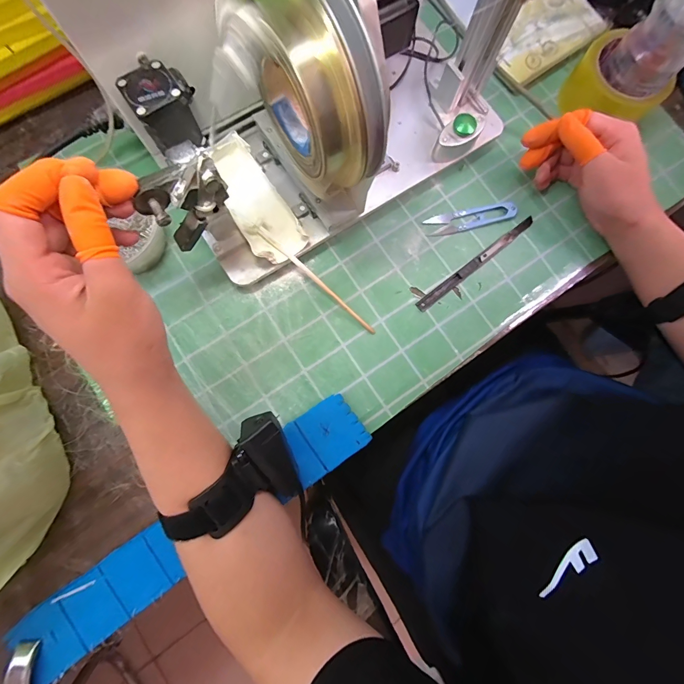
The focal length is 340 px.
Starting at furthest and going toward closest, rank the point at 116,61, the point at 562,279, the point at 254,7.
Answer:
the point at 562,279 > the point at 116,61 > the point at 254,7

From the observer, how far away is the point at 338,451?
1.055ft

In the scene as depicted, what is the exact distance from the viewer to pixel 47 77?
1.178 feet

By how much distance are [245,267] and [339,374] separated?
0.470 feet

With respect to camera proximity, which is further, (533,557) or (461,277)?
(461,277)

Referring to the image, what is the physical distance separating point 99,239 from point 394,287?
257 millimetres

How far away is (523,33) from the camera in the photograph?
39.9 cm

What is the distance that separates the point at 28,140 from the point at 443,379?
1.736ft

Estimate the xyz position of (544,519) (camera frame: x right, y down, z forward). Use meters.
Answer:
(0.152, 0.133, 0.253)

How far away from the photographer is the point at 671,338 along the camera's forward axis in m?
0.361

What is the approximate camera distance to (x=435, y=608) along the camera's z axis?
1.081 ft

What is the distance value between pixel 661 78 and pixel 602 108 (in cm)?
4.8

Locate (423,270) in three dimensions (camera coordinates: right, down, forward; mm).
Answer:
(88, -78, 366)

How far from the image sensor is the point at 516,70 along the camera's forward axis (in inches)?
15.52

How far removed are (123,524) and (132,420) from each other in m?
0.152

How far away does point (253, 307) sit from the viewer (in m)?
0.353

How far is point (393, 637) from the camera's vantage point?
34.1 cm

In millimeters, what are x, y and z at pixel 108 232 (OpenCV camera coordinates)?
(-143, -67, 207)

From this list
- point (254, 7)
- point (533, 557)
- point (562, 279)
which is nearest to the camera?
point (254, 7)

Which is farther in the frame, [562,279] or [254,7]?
[562,279]

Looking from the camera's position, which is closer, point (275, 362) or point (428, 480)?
point (275, 362)

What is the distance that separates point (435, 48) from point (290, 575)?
21.35 inches

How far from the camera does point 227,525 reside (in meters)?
0.247
